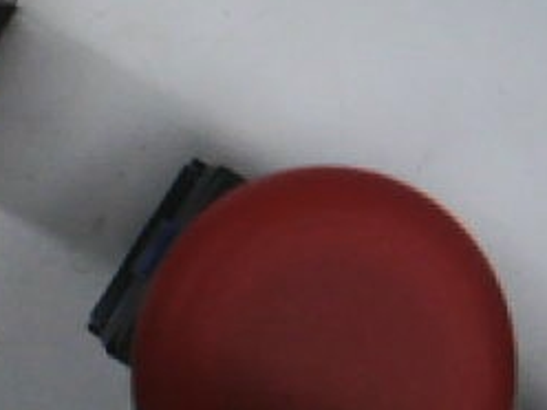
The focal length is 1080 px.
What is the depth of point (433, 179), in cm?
18.7
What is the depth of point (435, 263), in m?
0.108
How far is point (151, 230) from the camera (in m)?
0.173
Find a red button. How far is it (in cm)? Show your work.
Pixel: (327, 360)
Endpoints: (133, 369), (515, 369)
Size in pixels = 515 - 133 = 382 px
Real size ~ 3.8 cm
Distance from the camera = focal length * real size / size in pixels = 1080 * 3.8 / 382 = 10.7 cm
